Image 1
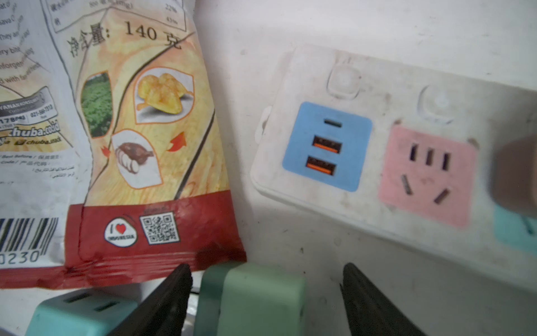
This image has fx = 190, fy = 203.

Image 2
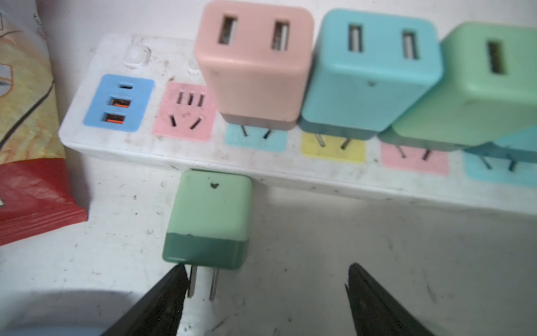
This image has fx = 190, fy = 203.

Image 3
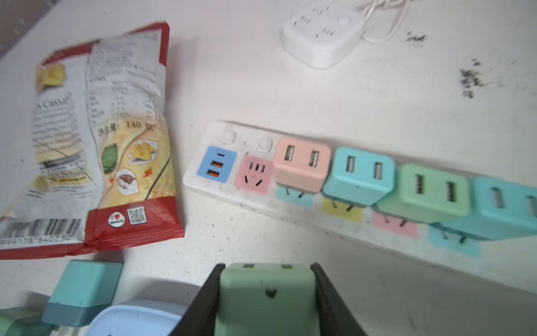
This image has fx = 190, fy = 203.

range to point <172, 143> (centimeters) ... 24.9
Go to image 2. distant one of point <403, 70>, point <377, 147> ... point <377, 147>
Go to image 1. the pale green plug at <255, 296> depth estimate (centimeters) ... 8.1
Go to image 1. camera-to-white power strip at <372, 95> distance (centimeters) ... 9.0
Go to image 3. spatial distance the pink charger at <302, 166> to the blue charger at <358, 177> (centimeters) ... 3.8
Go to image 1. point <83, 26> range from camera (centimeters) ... 9.2
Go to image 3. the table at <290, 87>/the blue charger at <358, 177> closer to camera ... blue charger
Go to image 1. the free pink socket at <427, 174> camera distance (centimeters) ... 7.9
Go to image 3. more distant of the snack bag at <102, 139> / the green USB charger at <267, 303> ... snack bag
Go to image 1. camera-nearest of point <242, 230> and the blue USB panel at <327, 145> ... blue USB panel at <327, 145>
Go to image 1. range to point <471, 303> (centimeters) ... 9.0
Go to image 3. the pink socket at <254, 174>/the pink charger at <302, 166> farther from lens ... pink socket
